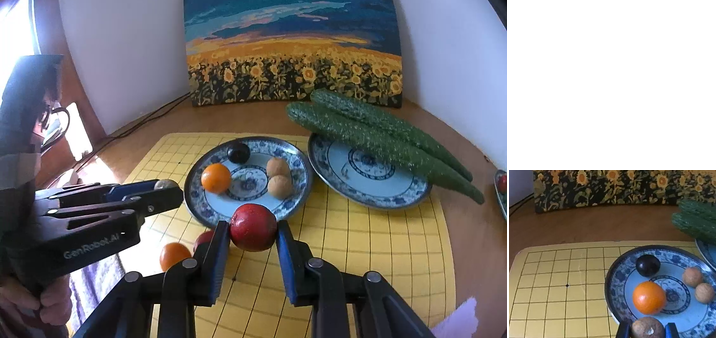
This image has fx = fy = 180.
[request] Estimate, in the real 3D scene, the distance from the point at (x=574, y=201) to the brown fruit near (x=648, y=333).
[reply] Approximately 12.4 in
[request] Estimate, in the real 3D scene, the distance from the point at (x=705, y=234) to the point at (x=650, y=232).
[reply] Approximately 4.0 in
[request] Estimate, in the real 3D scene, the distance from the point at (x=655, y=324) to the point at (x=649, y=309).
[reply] Approximately 2.2 in
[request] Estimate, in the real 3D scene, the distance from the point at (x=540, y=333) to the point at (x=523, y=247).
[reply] Approximately 6.4 in
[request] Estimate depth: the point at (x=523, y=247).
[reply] Approximately 10.7 in
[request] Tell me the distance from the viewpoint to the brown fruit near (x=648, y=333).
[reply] Approximately 4.0 in
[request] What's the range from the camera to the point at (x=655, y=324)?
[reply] Approximately 4.2 in
